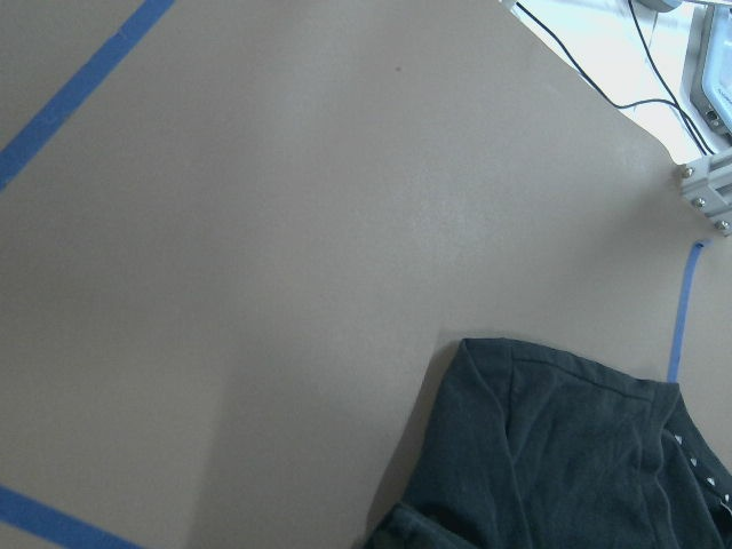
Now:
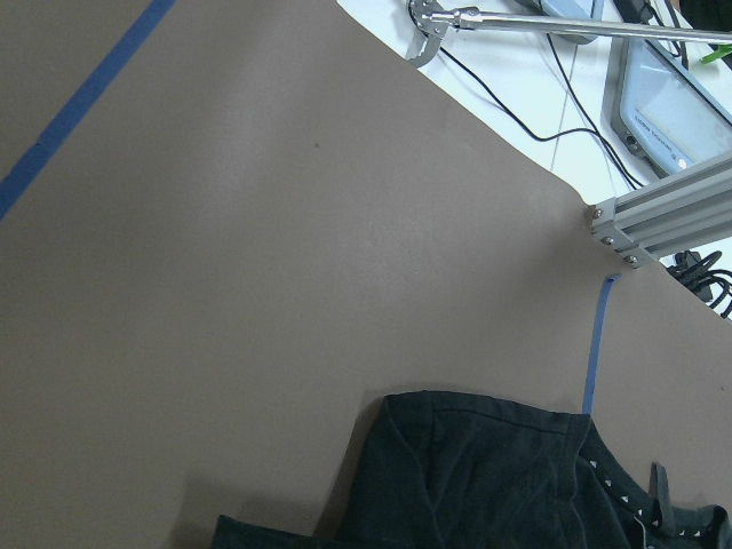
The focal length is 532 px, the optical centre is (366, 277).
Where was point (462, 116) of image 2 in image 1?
[548, 56]
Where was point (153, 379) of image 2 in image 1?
[222, 289]
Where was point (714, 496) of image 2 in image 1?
out of view
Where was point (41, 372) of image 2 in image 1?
[107, 268]
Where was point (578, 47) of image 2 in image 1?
[658, 15]
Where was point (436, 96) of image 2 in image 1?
[522, 33]
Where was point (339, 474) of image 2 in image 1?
[410, 415]
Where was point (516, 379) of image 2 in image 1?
[599, 338]
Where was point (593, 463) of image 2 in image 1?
[678, 438]
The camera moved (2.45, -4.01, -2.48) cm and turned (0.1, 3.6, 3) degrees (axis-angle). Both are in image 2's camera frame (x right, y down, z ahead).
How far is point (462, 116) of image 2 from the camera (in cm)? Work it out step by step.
Same point in image 1: (548, 56)
Lens distortion: small
Without the rotation = (548, 56) rotated by (-0.1, -3.6, -3) degrees = (500, 53)
Shift in y = 53 − 116 = -63 px
Pixels from centre = 53 − 277 = -224 px
Depth = (focal length × move down − pixels from centre × move ahead) ÷ shift = (532 × (-4.01) − (-224) × (-2.48)) ÷ (-63) = (-2133.32 − 555.52) ÷ (-63) = -2688.84 ÷ (-63) = 42.7 cm
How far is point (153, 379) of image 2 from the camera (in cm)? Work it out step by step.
Same point in image 1: (222, 289)
Lens distortion: small
Without the rotation = (222, 289) rotated by (-0.1, -3.6, -3) degrees = (186, 299)
Shift in y = 299 − 379 = -80 px
Pixels from centre = 299 − 277 = 22 px
Depth = (focal length × move down − pixels from centre × move ahead) ÷ shift = (532 × (-4.01) − 22 × (-2.48)) ÷ (-80) = (-2133.32 − (-54.56)) ÷ (-80) = -2078.76 ÷ (-80) = 26.0 cm
